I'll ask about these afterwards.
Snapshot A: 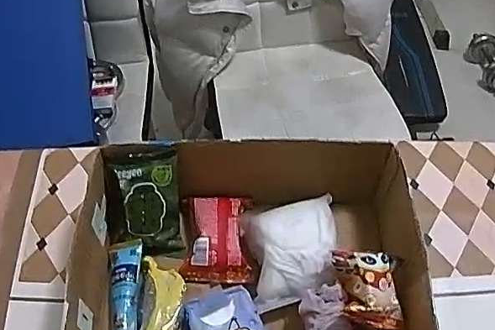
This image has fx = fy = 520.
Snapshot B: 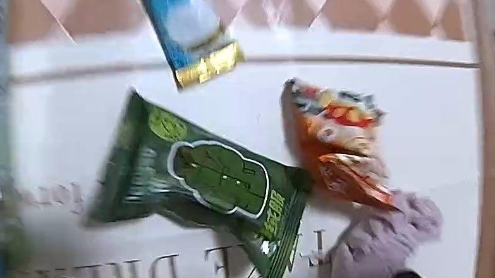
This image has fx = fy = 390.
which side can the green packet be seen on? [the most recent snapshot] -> left
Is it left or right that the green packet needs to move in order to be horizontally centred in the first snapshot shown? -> right
